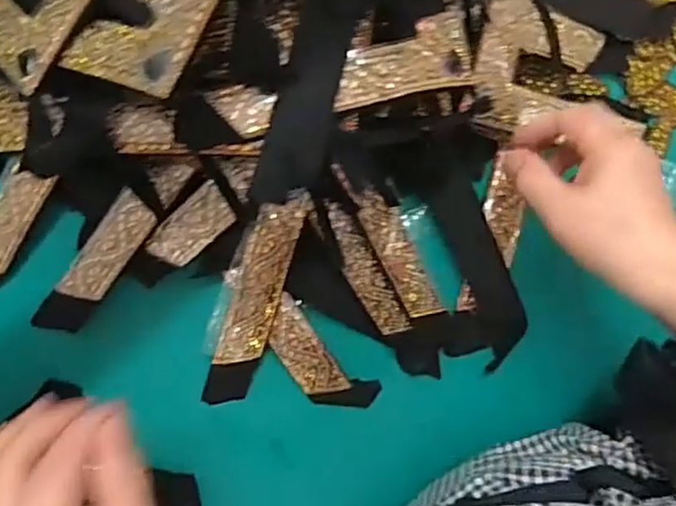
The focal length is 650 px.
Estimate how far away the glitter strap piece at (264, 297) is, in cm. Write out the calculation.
Opposite edges: (285, 201), (220, 403)
Physical size ≈ 14.0 cm
Size in pixels = √((285 − 220)² + (403 − 201)²) = 212 px
Distance from the camera = focal length × physical size ÷ size in pixels = 650 × 14.0 ÷ 212 = 42.9 cm
